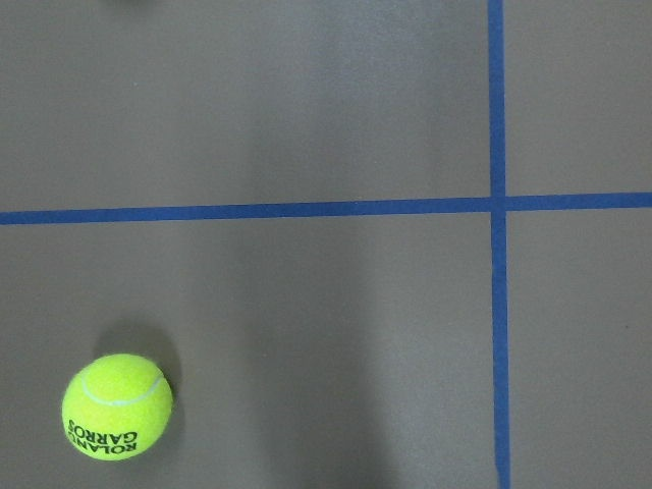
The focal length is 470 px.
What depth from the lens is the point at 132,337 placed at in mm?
359

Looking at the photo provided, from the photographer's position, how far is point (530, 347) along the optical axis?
12.77 inches

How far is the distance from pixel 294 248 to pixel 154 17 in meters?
0.201

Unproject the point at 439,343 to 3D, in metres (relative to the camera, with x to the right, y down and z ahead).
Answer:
(0.080, 0.071, 0.332)

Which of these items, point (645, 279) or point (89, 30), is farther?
point (89, 30)

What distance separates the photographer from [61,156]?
1.184 ft

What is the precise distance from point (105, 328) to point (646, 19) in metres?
0.440

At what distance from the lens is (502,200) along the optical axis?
32.3cm

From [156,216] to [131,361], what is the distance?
106 millimetres

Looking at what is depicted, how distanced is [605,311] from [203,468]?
1.021 feet

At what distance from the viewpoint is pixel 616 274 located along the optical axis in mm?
316

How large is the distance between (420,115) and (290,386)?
0.708ft

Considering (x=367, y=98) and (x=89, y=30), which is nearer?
(x=367, y=98)

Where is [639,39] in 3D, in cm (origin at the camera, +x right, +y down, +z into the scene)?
(20.7, -13.4, 30.8)

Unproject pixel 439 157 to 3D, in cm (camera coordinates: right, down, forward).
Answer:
(7.9, -5.9, 32.7)

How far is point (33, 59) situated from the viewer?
361 millimetres

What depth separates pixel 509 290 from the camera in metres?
0.325

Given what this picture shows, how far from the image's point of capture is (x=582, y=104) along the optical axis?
0.314 metres

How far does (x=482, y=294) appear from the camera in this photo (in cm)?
32.7

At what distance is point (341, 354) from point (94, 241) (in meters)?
0.207
